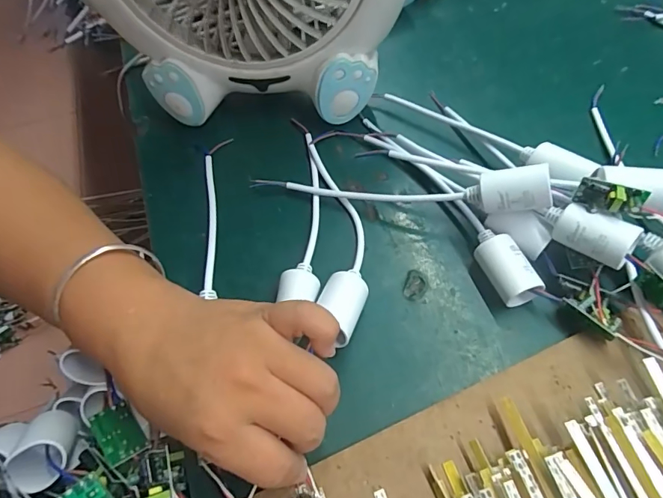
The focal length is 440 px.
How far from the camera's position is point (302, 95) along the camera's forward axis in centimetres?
39.1

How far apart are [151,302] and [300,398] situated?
3.75 inches

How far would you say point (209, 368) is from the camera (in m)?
0.21

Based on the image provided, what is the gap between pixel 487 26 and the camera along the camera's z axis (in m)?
0.44

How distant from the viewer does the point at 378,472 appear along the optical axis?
0.25 meters

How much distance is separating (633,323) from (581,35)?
12.14 inches

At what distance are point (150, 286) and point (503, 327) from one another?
0.22 meters

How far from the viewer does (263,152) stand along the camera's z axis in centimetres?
38.0

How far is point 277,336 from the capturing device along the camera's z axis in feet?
0.72

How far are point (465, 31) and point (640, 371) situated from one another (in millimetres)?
343

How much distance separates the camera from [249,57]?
0.35 metres

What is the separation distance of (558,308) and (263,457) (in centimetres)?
21.1

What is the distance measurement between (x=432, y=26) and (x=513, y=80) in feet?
0.36

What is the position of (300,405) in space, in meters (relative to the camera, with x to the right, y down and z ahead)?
(-0.015, 0.074, 0.212)

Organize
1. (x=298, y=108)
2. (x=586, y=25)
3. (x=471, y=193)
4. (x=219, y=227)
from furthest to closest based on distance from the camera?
(x=586, y=25), (x=298, y=108), (x=219, y=227), (x=471, y=193)

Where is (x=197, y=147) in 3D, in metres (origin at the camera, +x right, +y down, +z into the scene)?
(-0.117, -0.088, 0.384)

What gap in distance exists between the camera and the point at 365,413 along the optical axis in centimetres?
27.4

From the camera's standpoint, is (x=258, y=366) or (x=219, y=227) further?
(x=219, y=227)

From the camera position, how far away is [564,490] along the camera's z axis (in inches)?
8.56

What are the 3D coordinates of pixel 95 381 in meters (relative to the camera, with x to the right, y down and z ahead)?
(-0.139, 0.078, 0.264)

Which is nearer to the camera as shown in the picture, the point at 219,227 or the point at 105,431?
the point at 105,431

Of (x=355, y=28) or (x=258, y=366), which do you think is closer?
(x=258, y=366)

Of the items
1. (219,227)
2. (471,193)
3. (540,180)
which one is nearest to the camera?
(540,180)
